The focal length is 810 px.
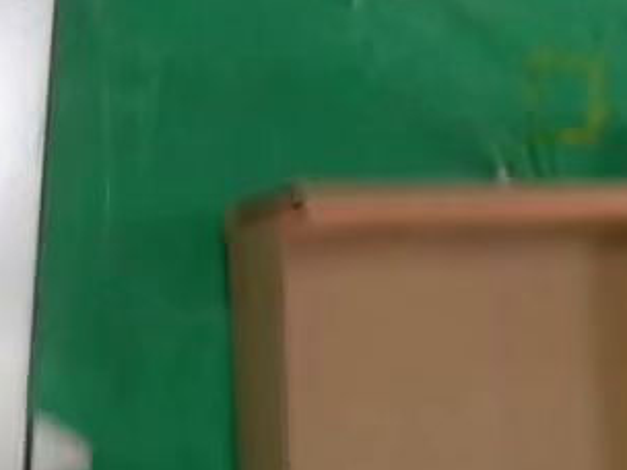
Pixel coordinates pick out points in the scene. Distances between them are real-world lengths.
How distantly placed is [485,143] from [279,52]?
85mm

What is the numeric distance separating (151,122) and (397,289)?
9.9 cm

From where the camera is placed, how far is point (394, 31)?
0.29 meters

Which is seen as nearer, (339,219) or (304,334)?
(339,219)

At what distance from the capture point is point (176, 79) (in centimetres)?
25.7

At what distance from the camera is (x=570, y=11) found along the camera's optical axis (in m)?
0.32

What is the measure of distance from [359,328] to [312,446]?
0.04m

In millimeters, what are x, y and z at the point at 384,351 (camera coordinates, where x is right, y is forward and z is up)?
(24, 275, -39)

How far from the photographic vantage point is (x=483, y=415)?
0.29 m

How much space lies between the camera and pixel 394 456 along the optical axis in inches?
10.75

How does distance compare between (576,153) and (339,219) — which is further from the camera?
(576,153)

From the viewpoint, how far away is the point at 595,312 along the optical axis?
31.0 centimetres

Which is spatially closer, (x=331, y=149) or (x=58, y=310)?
(x=58, y=310)

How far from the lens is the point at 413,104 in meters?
0.29

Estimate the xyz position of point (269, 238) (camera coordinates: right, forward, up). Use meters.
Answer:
(-0.012, 0.222, -0.001)

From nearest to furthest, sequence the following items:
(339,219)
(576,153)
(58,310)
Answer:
(339,219), (58,310), (576,153)

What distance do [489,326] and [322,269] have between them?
0.224ft

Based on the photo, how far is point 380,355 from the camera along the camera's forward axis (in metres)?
0.28

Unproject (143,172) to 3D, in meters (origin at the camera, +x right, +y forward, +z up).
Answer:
(-0.052, 0.251, 0.019)

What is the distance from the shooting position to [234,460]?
0.25m

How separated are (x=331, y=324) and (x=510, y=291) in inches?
2.88

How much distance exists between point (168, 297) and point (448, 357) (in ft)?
0.33

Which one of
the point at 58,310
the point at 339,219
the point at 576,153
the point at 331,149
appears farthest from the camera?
the point at 576,153
